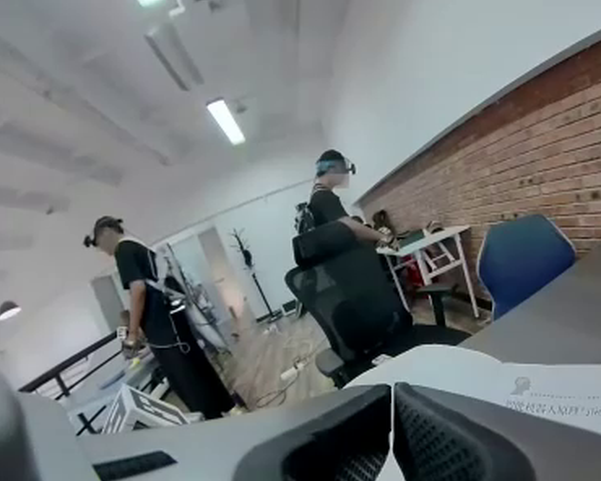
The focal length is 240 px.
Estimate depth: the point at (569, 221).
0.75 m

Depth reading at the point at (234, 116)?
3.51 m

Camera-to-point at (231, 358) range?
3.61 m

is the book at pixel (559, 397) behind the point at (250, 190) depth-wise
no

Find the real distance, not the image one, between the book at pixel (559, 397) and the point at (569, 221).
1.24 m

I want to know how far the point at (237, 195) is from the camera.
4.87 m

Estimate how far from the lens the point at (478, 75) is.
0.95 m

